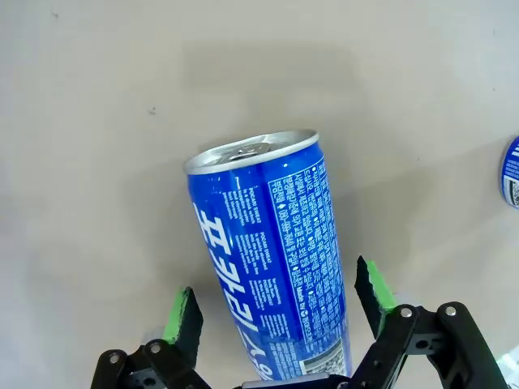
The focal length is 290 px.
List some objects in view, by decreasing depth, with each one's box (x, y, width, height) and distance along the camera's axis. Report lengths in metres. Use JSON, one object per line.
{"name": "blue can", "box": [501, 137, 18, 70], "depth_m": 0.135}
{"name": "blue can", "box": [184, 130, 167, 250], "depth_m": 0.087}

